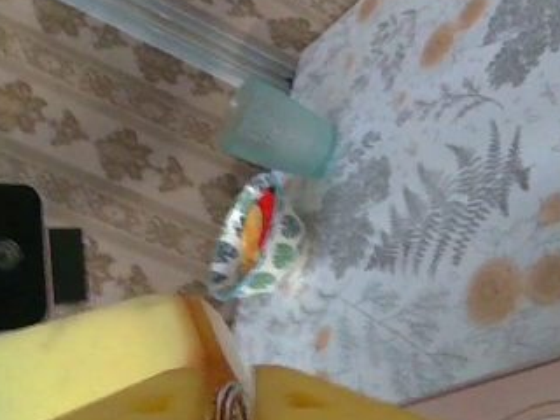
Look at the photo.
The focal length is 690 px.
Quick sanity check: point x=128, y=25 more than 1 m out from the camera?
(a) Yes
(b) No
(b) No
I'd like the distance from the camera to point x=412, y=102.
(a) 0.56 m
(b) 0.97 m
(a) 0.56 m
does point x=455, y=254 sit further than 0.7 m away from the lens
(a) No
(b) Yes
(a) No
